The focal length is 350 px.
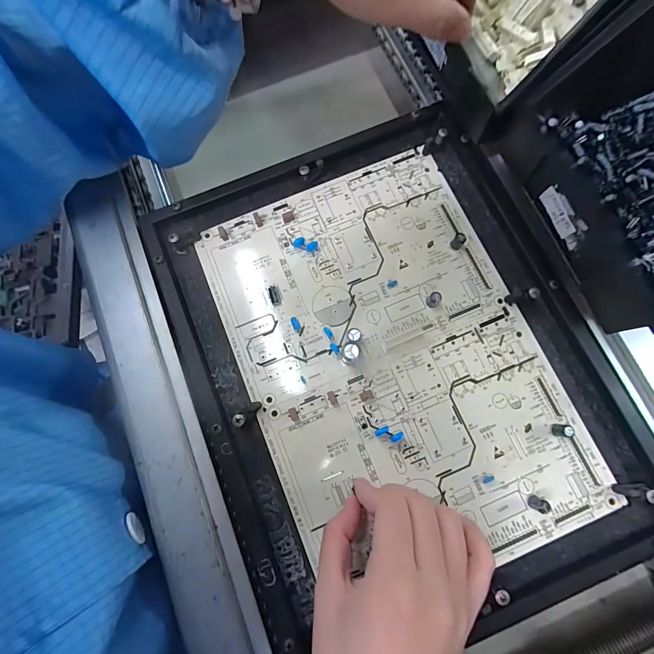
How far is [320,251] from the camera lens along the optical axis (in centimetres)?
26.1

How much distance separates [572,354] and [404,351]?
0.379 feet

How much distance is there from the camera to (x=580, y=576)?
204 mm

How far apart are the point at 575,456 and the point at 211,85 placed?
0.32 meters

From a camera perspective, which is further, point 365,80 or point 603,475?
point 365,80

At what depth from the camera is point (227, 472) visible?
0.760 ft

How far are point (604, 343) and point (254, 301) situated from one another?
0.25 meters

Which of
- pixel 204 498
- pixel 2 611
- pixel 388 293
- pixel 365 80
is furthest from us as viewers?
pixel 365 80

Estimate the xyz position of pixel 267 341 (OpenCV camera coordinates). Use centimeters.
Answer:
(-4.3, 1.0, 24.8)

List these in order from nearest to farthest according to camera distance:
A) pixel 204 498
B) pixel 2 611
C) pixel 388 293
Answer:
pixel 2 611 → pixel 204 498 → pixel 388 293

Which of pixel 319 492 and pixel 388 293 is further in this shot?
pixel 388 293

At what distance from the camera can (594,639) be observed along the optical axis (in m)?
0.27

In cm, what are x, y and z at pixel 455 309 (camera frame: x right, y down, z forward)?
(9.2, -1.2, 24.9)

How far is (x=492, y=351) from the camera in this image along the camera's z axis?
24.2 cm

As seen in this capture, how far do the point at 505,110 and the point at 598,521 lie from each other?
25.8cm

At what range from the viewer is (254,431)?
0.23 meters

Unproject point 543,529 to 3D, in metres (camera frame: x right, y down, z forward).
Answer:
(0.135, 0.126, 0.217)

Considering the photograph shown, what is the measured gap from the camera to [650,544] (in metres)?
0.20

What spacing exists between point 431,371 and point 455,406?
2.8 centimetres

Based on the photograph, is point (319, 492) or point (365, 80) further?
point (365, 80)

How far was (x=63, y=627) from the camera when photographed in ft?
0.53

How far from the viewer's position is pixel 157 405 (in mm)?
231

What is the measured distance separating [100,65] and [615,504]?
0.39 meters
